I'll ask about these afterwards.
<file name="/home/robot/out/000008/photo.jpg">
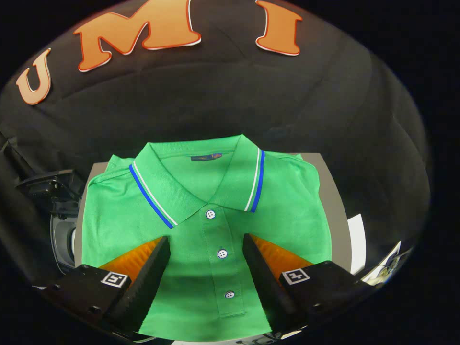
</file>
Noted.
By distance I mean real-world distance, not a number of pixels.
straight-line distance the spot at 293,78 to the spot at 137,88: 559 millimetres.
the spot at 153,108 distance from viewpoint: 462 millimetres.
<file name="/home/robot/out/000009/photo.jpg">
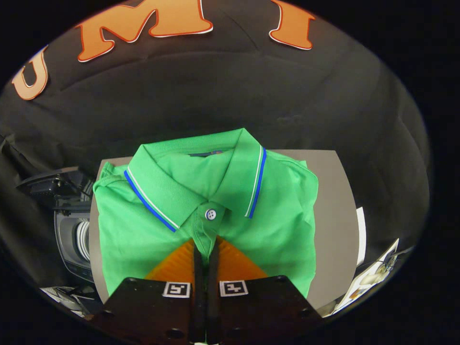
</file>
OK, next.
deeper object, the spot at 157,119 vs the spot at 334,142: The spot at 334,142.
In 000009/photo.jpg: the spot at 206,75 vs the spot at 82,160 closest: The spot at 206,75.
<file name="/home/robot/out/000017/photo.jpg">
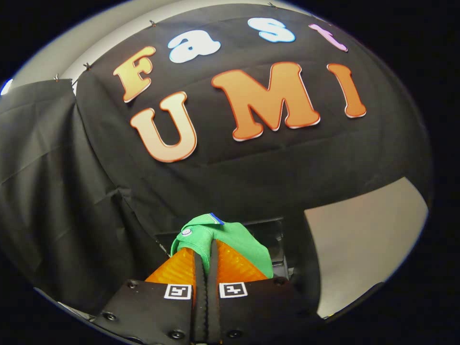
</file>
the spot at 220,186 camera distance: 696 millimetres.
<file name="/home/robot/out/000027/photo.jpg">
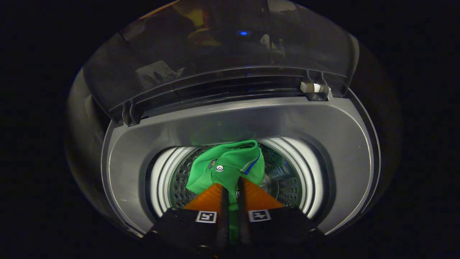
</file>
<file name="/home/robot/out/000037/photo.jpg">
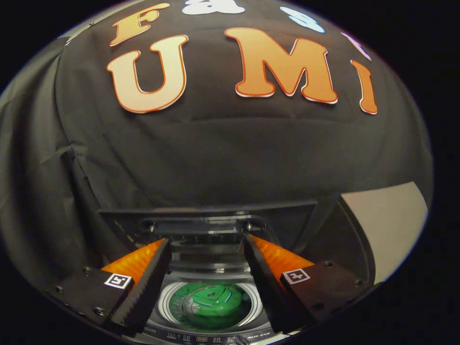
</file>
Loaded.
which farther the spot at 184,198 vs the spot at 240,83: The spot at 184,198.
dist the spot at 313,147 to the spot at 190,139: 439 millimetres.
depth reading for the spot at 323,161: 522 millimetres.
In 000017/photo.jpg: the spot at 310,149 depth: 581 millimetres.
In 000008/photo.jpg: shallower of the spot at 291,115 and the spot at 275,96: The spot at 275,96.
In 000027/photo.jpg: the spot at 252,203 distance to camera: 83 millimetres.
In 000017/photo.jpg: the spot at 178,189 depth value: 729 millimetres.
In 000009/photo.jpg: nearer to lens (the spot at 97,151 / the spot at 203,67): The spot at 203,67.
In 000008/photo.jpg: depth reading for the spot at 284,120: 632 millimetres.
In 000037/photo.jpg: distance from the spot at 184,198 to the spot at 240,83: 544 millimetres.
